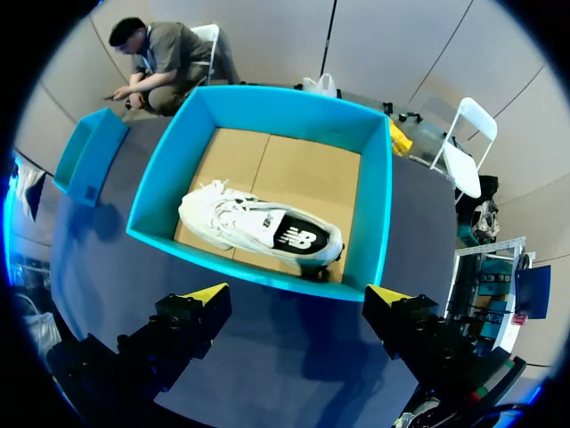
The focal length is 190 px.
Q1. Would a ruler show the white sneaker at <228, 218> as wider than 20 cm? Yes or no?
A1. no

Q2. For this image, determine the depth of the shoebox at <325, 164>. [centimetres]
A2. 39 cm

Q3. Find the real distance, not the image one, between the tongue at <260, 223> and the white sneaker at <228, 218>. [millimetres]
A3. 55 mm

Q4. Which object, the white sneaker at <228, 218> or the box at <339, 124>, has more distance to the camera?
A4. the box

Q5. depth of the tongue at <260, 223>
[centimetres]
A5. 24 cm

